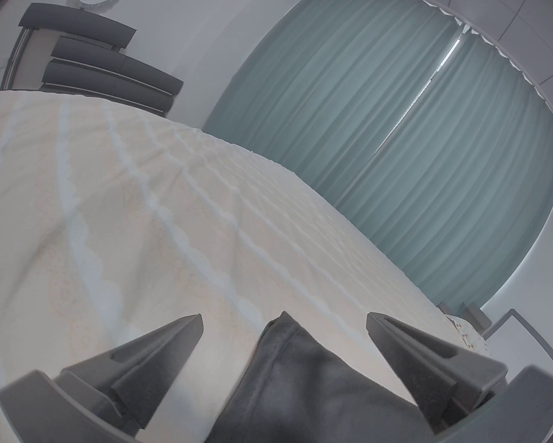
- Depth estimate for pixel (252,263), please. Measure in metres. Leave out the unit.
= 0.174
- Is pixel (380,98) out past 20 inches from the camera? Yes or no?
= yes
